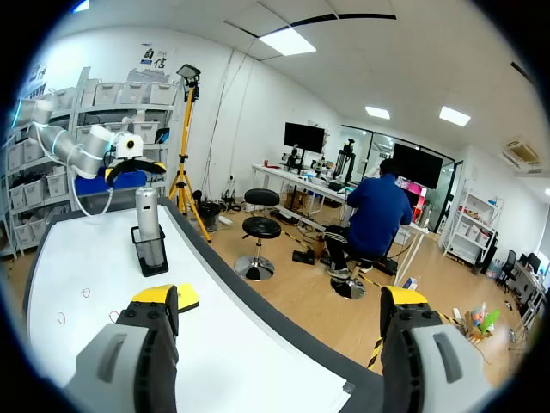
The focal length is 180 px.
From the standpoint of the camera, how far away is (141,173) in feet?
4.629

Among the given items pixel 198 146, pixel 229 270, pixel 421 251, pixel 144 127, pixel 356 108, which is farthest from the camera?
pixel 356 108

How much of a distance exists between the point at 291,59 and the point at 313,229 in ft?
9.504

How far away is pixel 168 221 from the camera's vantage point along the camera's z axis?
57.2 centimetres

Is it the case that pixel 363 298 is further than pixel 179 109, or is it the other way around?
pixel 179 109

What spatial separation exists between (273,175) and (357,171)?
415.8cm

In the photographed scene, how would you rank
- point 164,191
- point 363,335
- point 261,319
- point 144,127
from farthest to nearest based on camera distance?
point 164,191 > point 144,127 > point 363,335 > point 261,319

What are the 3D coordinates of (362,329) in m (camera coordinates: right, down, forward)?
(0.642, 0.923, 1.074)

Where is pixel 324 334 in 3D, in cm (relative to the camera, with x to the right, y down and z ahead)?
(31.9, 87.6, 104.1)

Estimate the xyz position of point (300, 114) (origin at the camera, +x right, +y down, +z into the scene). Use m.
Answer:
(0.482, -2.205, 3.745)

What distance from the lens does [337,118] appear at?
16.363 ft

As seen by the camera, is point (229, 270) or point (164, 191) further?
point (164, 191)

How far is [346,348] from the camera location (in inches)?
36.32

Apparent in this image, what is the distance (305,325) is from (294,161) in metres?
2.078

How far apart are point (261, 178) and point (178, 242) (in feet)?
10.060

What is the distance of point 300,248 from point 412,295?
210.8cm

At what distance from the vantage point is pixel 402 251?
250.3cm

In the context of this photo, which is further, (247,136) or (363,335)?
(247,136)

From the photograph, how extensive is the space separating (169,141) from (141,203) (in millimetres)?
2303

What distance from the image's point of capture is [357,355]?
0.851 meters

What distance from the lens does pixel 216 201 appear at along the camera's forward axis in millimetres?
2928

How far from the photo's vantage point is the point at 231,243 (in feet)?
6.286

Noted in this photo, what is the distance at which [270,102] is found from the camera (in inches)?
119.18
